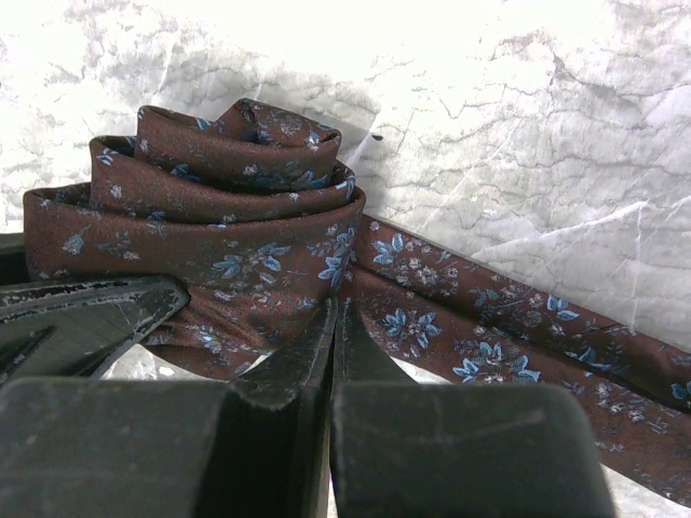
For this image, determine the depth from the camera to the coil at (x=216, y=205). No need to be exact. ~0.11 m
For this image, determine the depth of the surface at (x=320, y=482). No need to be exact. ~0.07 m
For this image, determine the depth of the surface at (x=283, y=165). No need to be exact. ~0.11 m
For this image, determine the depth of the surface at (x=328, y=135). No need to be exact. ~0.12 m
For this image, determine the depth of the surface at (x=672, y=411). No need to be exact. ~0.14 m
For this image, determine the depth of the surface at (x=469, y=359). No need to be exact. ~0.15 m
